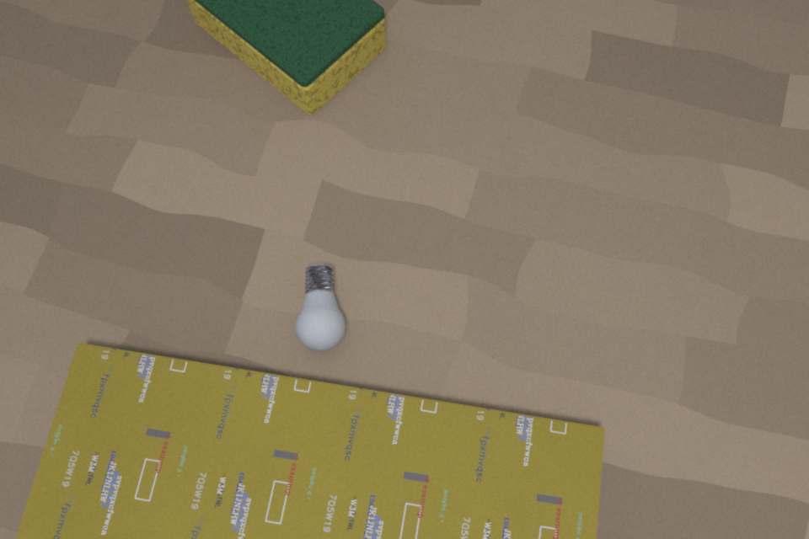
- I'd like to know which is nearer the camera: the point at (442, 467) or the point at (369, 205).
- the point at (442, 467)
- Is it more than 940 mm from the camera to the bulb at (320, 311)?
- no
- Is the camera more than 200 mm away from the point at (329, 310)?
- yes
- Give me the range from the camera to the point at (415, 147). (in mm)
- about 443 mm
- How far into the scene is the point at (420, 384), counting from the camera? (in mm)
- about 397 mm
